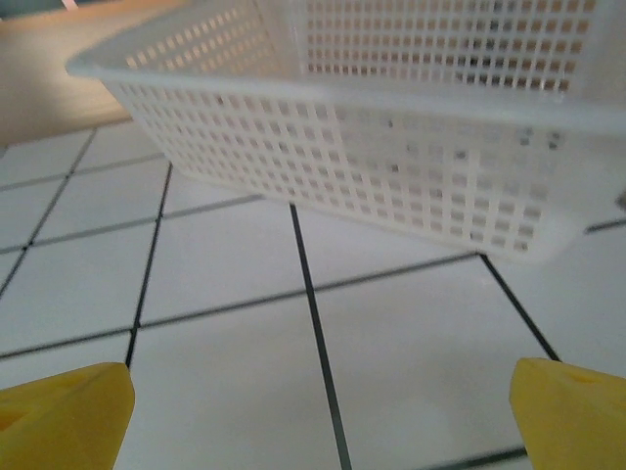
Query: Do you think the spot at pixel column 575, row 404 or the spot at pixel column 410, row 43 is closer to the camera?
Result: the spot at pixel column 575, row 404
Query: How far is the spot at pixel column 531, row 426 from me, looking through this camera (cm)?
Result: 8.6 centimeters
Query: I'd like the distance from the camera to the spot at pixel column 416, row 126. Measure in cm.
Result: 15.4 centimeters
